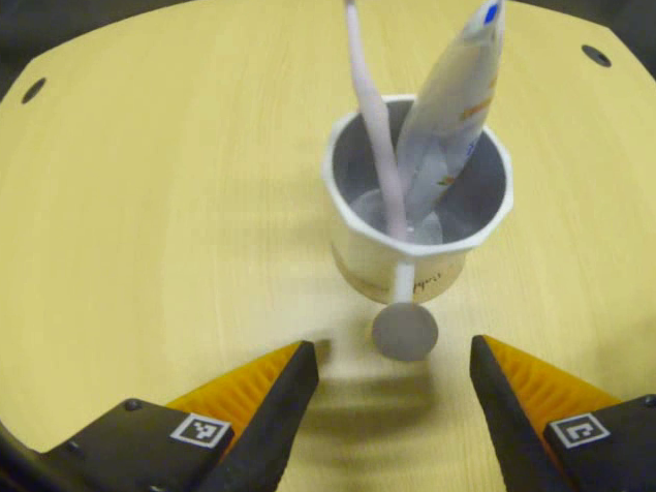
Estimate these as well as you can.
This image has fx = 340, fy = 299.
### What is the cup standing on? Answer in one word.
Table

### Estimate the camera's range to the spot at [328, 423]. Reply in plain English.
Looks like 8.2 inches.

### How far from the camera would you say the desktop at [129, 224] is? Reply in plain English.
It's about 10.2 inches away.

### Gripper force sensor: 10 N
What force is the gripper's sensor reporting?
10 N

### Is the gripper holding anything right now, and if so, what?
No, nothing

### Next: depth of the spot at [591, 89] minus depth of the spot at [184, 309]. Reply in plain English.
Looks like 2.2 inches.

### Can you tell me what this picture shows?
A robot gripper with two orange-padded fingers is reaching toward a white cup holding a toothbrush and a tube on a light wooden tabletop.

